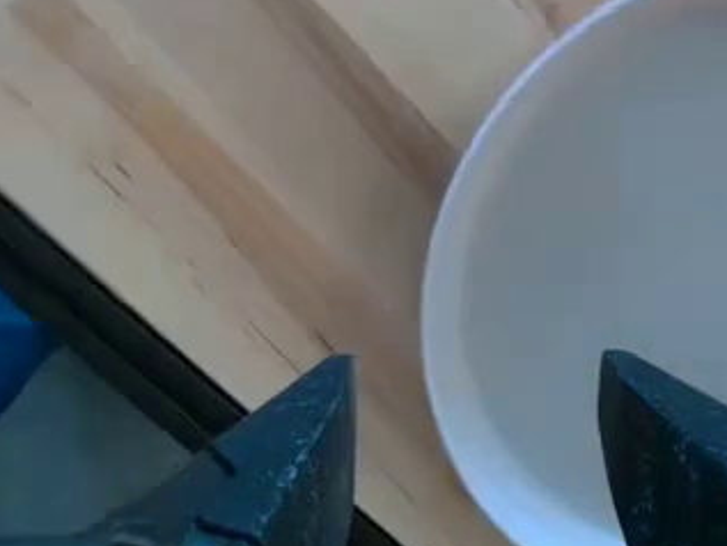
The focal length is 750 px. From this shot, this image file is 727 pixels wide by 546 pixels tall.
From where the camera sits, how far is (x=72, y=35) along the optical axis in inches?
7.55

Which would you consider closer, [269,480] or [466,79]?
[269,480]

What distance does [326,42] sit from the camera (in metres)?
0.190

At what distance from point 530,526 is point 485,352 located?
5.4 cm

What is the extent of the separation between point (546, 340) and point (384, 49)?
0.092 metres

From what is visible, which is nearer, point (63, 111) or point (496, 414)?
point (63, 111)

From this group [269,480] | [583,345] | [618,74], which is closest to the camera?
[269,480]

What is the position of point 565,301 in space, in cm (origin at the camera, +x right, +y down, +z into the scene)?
(5.7, 0.8, 20.8)

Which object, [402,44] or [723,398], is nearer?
[402,44]

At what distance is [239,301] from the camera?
21.1 centimetres

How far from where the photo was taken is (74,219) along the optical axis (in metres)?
0.206

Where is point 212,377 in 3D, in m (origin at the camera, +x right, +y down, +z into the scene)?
(-0.043, 0.030, 0.218)

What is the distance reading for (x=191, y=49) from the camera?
19.2cm

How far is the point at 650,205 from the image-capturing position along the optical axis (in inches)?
7.84

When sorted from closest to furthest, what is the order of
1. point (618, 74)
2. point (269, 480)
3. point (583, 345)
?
1. point (269, 480)
2. point (618, 74)
3. point (583, 345)

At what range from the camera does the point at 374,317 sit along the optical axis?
0.211 m

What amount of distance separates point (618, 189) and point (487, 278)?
43mm

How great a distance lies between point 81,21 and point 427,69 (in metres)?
0.088

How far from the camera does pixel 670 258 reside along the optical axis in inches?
8.00

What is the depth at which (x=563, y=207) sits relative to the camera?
0.200m

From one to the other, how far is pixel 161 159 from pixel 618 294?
13.0cm

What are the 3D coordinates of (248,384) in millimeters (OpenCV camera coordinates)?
(-32, 32, 219)

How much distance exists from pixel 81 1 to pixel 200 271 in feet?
0.246
